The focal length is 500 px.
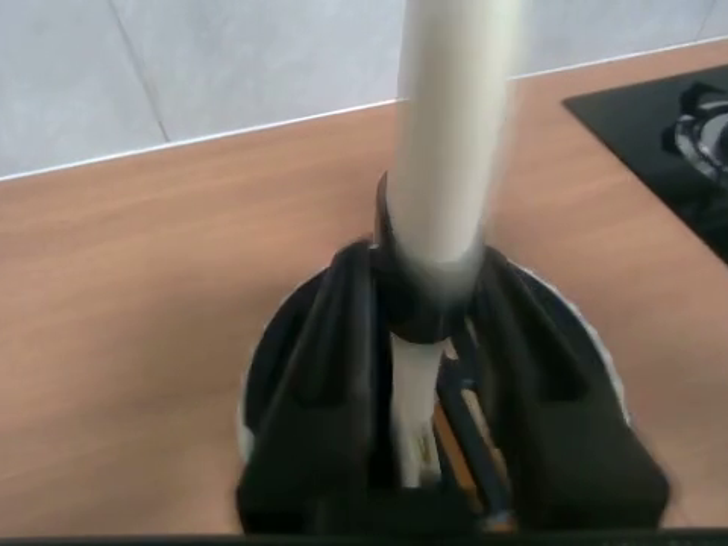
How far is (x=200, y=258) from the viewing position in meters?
0.478

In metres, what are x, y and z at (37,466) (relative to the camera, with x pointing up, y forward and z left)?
(-0.139, 0.355, 0.233)

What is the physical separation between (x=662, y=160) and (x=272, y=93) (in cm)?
47.6

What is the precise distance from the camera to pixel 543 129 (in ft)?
2.019

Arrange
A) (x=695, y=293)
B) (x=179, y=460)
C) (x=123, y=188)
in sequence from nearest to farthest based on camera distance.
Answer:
(x=179, y=460), (x=695, y=293), (x=123, y=188)

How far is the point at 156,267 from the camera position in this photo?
1.546ft

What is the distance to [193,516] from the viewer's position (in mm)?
332

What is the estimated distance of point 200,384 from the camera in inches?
15.51

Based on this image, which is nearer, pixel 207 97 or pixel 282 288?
pixel 282 288

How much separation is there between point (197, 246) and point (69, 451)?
208 mm

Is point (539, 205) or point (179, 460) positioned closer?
point (179, 460)

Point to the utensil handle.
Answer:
(454,137)

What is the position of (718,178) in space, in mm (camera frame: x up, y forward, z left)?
(109, 543, -408)

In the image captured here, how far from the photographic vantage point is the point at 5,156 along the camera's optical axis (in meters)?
0.554

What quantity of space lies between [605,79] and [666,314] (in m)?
0.416

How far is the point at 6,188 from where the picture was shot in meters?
0.546

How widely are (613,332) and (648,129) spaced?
1.089ft

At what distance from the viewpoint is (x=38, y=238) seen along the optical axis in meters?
0.497
